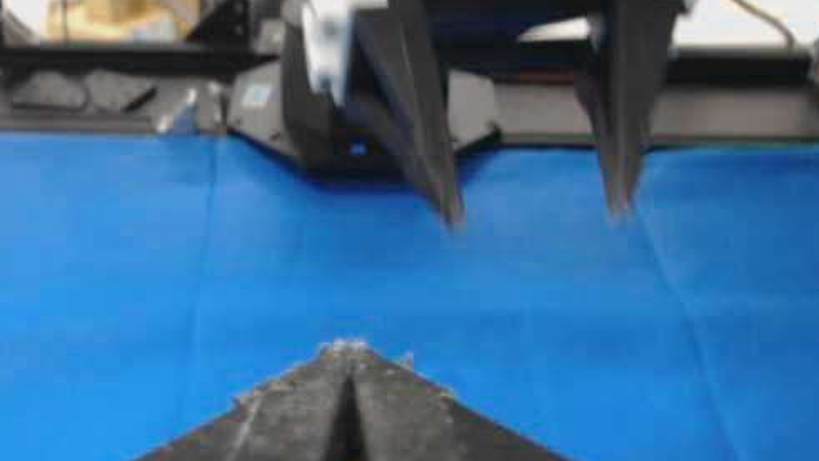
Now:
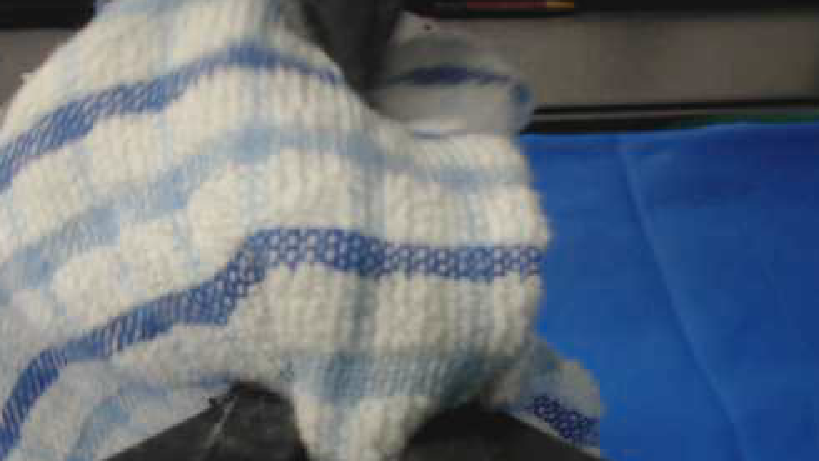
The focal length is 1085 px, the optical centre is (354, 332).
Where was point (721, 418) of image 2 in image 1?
[685, 322]
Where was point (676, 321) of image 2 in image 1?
[658, 267]
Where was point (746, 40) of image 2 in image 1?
[733, 103]
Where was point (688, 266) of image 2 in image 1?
[670, 236]
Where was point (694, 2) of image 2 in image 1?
[694, 77]
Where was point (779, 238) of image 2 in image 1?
[741, 222]
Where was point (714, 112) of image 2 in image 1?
[702, 146]
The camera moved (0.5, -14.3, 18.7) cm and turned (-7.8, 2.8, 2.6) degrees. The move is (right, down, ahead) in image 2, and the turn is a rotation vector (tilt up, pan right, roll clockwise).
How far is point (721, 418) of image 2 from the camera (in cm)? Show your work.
Same point in image 1: (685, 322)
Lens distortion: small
With the camera's turn undone = (685, 322) rotated by (7.8, -2.8, -2.6) degrees = (627, 160)
Disparity in y = 160 - 418 = -258 px
Pixels from centre = 160 - 332 = -172 px
Depth = (focal length × move down - pixels from centre × move ahead) / disparity = (1085 × (-14.3) - (-172) × 18.7) / (-258) = (-15515.5 - (-3216.4)) / (-258) = -12299.1 / (-258) = 47.7 cm
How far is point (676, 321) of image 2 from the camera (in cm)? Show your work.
Same point in image 1: (658, 267)
Lens distortion: small
With the camera's turn undone = (658, 267) rotated by (7.8, -2.8, -2.6) degrees = (600, 106)
Disparity in y = 106 - 321 = -215 px
Pixels from centre = 106 - 332 = -226 px
Depth = (focal length × move down - pixels from centre × move ahead) / disparity = (1085 × (-14.3) - (-226) × 18.7) / (-215) = (-15515.5 - (-4226.2)) / (-215) = -11289.3 / (-215) = 52.5 cm
